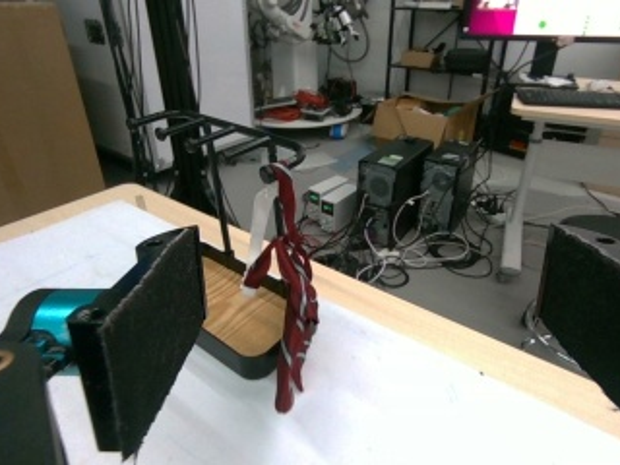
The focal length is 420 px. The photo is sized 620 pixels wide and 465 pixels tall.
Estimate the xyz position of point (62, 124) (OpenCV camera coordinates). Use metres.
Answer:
(-1.070, -0.467, 1.857)

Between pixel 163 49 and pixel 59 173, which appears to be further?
pixel 59 173

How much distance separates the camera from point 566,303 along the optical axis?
90 millimetres

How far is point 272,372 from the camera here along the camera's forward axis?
374 mm

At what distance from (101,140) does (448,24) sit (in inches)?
99.13

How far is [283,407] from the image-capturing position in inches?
11.77

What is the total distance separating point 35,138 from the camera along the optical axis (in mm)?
1797

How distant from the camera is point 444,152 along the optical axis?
1740mm

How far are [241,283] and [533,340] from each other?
110.8 cm

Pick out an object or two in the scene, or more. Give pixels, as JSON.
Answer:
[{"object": "tie", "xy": [295, 320]}]

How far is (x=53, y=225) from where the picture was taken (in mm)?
620

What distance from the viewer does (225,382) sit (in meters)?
0.366

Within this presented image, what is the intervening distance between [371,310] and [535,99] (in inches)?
41.68

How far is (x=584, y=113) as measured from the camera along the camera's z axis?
3.749 ft

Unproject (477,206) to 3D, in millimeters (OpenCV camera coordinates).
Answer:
(824, -128, 2030)

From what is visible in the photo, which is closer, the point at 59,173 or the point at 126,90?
the point at 126,90

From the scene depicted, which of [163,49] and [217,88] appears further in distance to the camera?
[217,88]

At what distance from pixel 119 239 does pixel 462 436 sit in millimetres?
487
